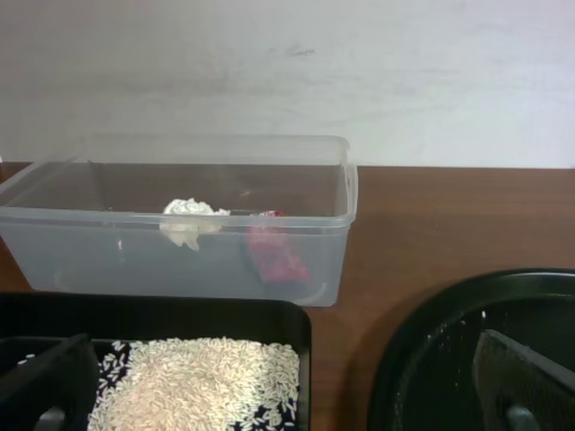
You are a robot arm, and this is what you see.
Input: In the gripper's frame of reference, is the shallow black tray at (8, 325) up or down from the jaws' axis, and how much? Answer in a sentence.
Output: The up/down move of the end effector in its own frame that lines it up with the shallow black tray at (8, 325) is 147 mm down.
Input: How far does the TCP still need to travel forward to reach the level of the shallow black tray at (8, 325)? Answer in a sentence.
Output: In the pointing direction, the distance still to close between the jaws and the shallow black tray at (8, 325) is 172 mm.
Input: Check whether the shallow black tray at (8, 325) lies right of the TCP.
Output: Nope
